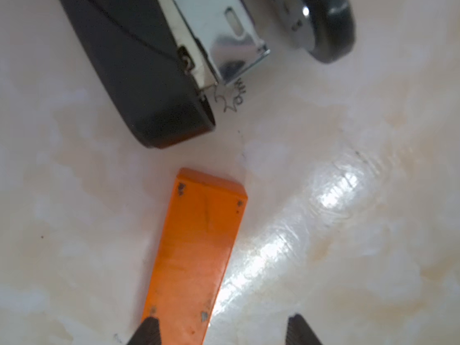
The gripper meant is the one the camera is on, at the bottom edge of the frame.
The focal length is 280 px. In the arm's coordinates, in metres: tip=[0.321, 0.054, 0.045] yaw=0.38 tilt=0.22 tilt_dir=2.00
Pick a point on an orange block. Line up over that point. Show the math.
Orange block: pixel (199, 265)
Where the gripper would land: (220, 292)
Offset right in the image ≈ -0.009 m
Offset up in the image ≈ 0.011 m
Image right, in the arm's axes = (cos(yaw), sin(yaw)) = (cos(0.38), sin(0.38)) = (0.929, 0.371)
Image up, in the arm's axes = (-sin(yaw), cos(yaw)) = (-0.371, 0.929)
Move = offset right × image right + offset up × image up = -0.009 × (0.929, 0.371) + 0.011 × (-0.371, 0.929) = (-0.012, 0.007) m
New position = tip + move = (0.321, 0.054) + (-0.012, 0.007) = (0.309, 0.061) m
Length of the move = √((-0.012)² + 0.007²) = 0.014 m
Lined up to begin with (within 0.02 m)? 0.014 < 0.02, so yes
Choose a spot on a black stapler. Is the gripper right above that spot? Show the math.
Black stapler: pixel (134, 37)
Where the gripper would land: (220, 292)
Offset right in the image ≈ -0.024 m
Offset up in the image ≈ 0.087 m
Image right, in the arm's axes = (cos(yaw), sin(yaw)) = (cos(0.38), sin(0.38)) = (0.929, 0.371)
Image up, in the arm's axes = (-sin(yaw), cos(yaw)) = (-0.371, 0.929)
Move = offset right × image right + offset up × image up = -0.024 × (0.929, 0.371) + 0.087 × (-0.371, 0.929) = (-0.055, 0.072) m
New position = tip + move = (0.321, 0.054) + (-0.055, 0.072) = (0.266, 0.126) m
Length of the move = √((-0.055)² + 0.072²) = 0.091 m
Lined up (within 0.02 m)? 0.091 ≥ 0.02, so no
